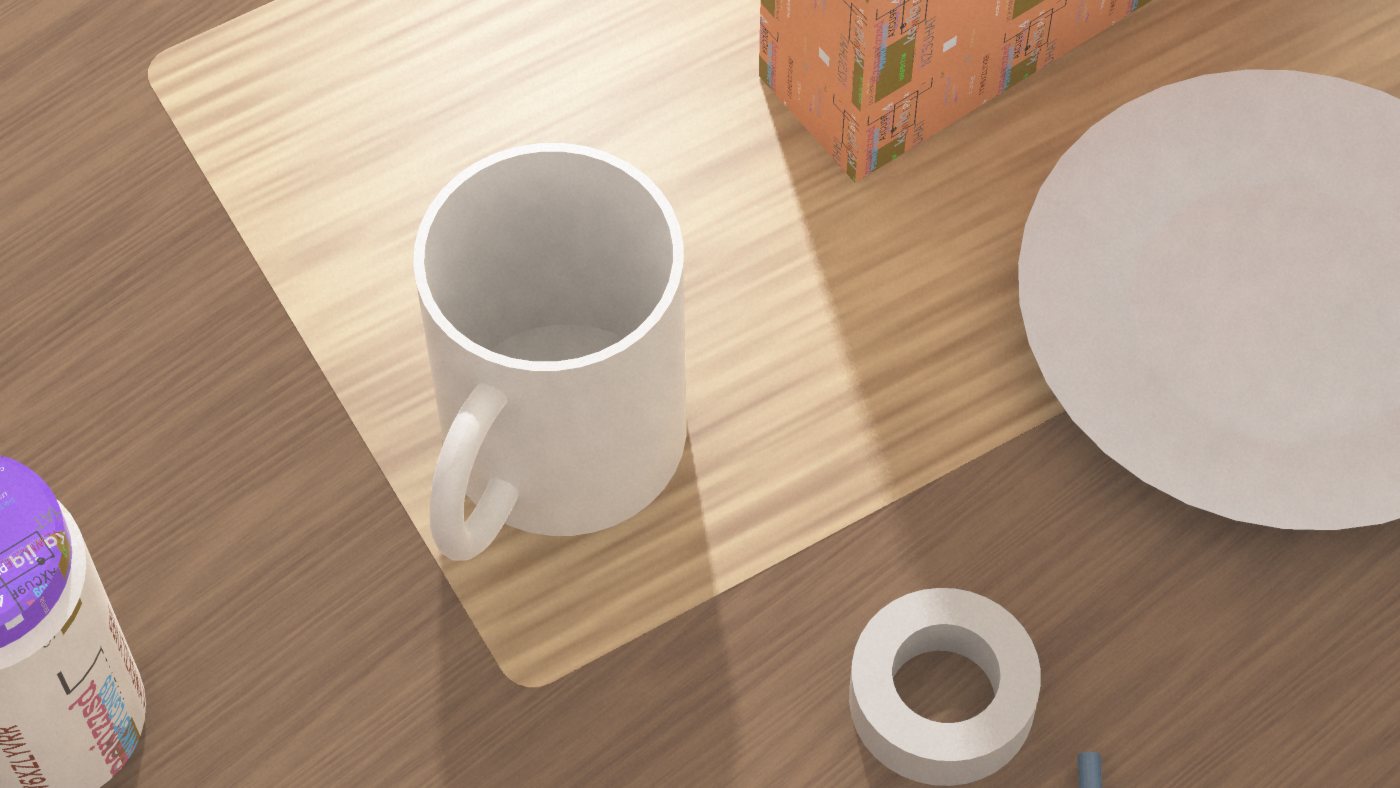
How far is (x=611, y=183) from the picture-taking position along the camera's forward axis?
0.857m

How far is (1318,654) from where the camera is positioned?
34.70 inches

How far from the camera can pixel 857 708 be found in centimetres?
85.8

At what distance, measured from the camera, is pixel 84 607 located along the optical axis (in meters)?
0.787

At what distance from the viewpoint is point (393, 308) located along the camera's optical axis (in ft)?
3.094

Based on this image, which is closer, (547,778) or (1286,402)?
(547,778)

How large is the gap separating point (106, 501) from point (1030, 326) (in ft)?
0.970

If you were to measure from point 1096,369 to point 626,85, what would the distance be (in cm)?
19.2

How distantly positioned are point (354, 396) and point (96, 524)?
9.0 cm

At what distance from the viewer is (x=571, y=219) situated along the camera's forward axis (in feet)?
2.891

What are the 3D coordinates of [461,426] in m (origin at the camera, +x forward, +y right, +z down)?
(0.820, -0.067, 0.009)

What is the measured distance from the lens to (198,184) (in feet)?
3.176

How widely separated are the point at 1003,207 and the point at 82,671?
1.127 ft

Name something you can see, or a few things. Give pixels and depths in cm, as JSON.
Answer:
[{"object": "mug", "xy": [551, 295], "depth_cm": 91.9}, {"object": "plate", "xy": [1231, 294], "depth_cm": 94.0}]

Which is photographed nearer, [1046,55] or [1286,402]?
[1286,402]

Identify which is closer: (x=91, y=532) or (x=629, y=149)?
(x=91, y=532)

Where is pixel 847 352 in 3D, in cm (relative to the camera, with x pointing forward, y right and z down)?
(93.4, 4.7, -1.3)

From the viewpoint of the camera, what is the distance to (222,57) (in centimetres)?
99.3
